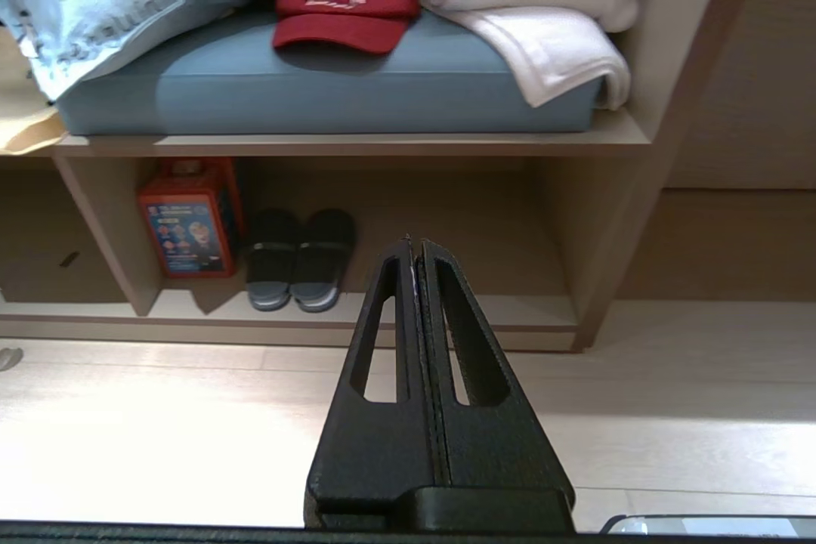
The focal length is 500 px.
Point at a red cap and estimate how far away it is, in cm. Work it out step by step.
Pixel: (365, 25)
Endpoints: (276, 27), (406, 27)
Size in pixels = 406 - 276 = 130 px
True size ≈ 16.8 cm
Distance from the camera = focal length · true size / size in pixels = 500 · 16.8 / 130 = 64.6 cm
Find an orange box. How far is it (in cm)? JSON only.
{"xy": [187, 201], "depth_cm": 86.1}
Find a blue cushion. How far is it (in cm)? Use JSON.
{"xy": [210, 85], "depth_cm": 62.4}
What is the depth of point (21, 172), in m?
1.260
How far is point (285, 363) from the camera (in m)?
0.918
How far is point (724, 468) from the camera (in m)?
0.751
